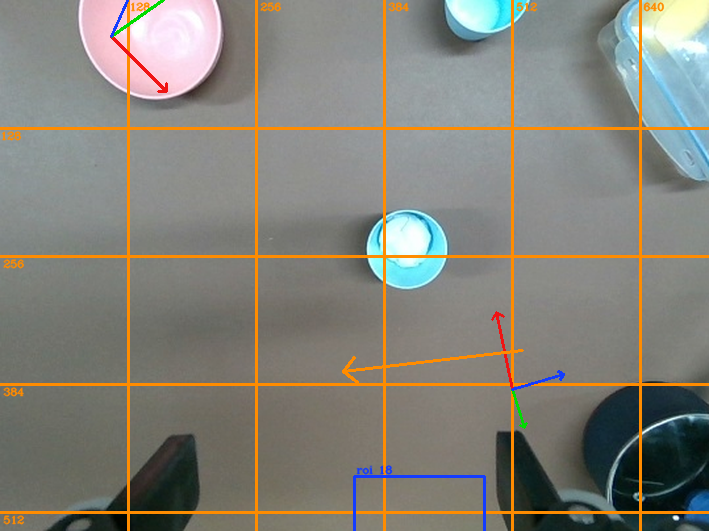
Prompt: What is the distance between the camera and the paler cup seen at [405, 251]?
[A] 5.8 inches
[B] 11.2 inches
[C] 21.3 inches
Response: [C] 21.3 inches

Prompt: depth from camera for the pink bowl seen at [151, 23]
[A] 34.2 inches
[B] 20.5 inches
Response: [B] 20.5 inches

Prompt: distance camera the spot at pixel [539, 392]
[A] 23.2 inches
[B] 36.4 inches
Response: [A] 23.2 inches

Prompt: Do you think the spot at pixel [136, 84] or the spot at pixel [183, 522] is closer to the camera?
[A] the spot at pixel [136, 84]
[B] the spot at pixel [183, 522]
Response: [B] the spot at pixel [183, 522]

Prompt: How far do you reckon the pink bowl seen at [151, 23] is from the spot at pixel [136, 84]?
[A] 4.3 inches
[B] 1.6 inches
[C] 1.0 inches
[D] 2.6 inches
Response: [D] 2.6 inches

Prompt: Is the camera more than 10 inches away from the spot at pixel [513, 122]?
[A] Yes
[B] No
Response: [A] Yes

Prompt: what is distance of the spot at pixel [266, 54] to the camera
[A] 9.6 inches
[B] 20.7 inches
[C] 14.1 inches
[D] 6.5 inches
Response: [B] 20.7 inches

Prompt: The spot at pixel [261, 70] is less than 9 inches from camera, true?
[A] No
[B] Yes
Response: [A] No

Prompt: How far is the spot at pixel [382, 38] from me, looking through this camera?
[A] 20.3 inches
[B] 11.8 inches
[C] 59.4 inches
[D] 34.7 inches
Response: [A] 20.3 inches

